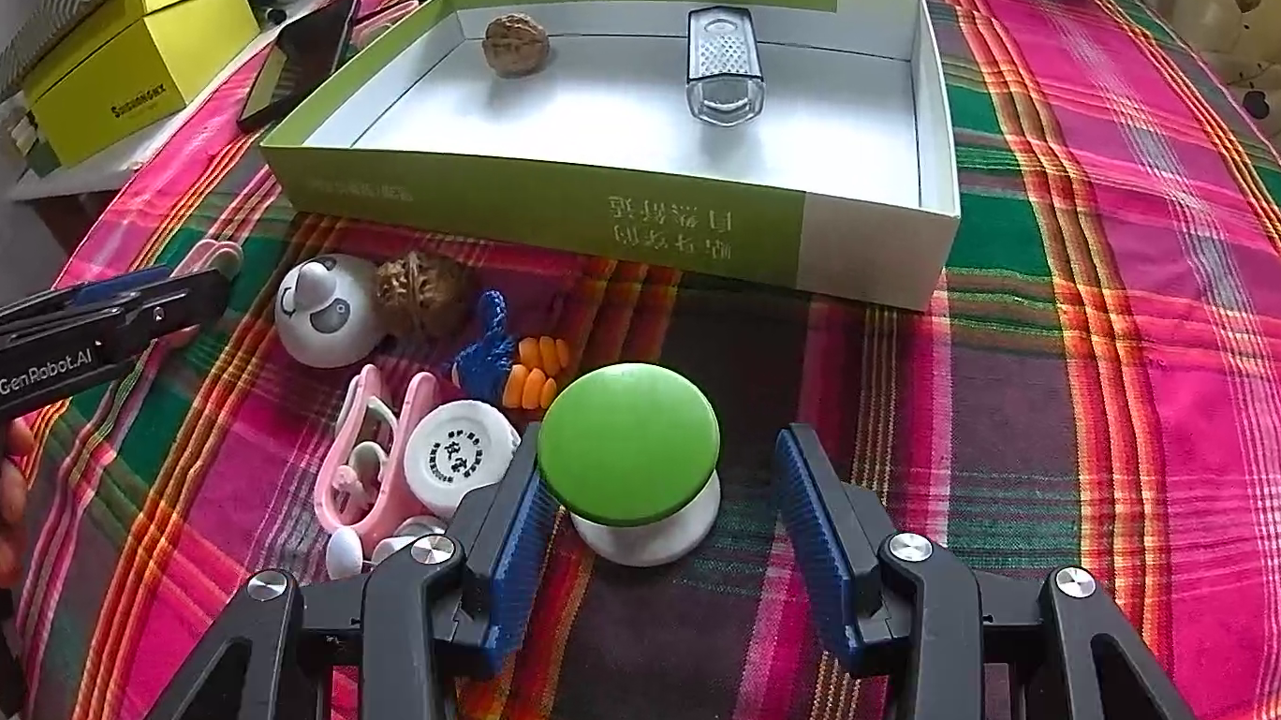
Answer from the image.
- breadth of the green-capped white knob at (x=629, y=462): 3.2 cm
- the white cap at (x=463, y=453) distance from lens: 11.4 cm
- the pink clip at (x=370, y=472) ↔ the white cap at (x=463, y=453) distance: 2.9 cm
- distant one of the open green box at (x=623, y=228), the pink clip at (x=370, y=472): The open green box
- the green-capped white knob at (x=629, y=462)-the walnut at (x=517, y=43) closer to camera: The green-capped white knob
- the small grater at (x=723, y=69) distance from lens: 18.9 cm
